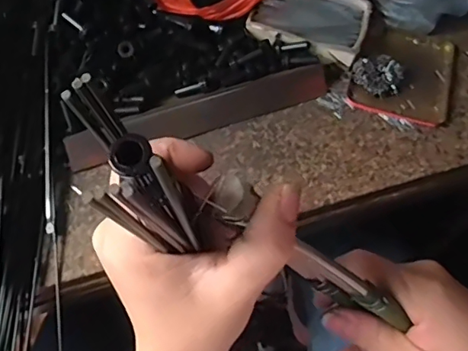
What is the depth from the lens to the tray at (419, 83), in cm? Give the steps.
Edge pixels: (348, 87), (450, 107)
Physical size parallel to the image plane: about 11.5 cm
Apparent size = sqrt((450 - 348)^2 + (107 - 87)^2) = 104 px
Focal length: about 510 px
Depth = focal length * physical size / apparent size = 510 * 11.5 / 104 = 56.4 cm
